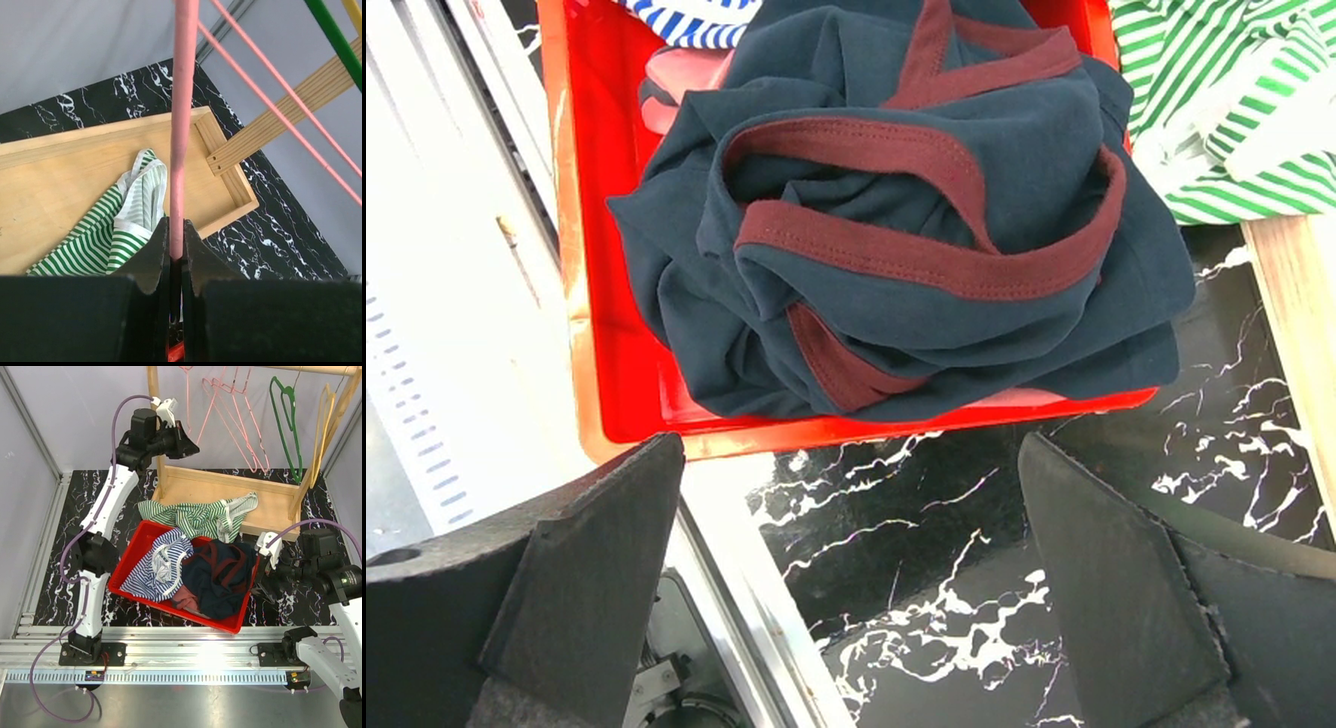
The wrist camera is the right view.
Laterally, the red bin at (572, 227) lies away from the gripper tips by 5.5 inches left.
